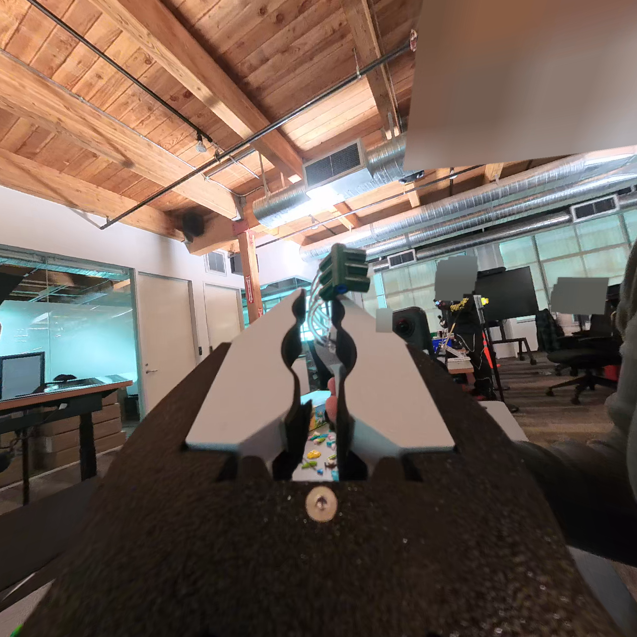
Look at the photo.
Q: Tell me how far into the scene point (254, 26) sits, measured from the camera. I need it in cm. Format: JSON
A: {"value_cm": 209.0}
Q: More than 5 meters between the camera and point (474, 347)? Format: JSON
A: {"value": false}
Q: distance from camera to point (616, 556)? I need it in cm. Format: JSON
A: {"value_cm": 25.2}
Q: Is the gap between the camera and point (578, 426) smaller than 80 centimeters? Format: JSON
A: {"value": false}
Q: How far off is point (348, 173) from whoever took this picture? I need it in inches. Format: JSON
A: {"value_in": 106.0}
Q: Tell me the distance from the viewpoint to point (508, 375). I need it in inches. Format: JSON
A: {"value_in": 170.0}
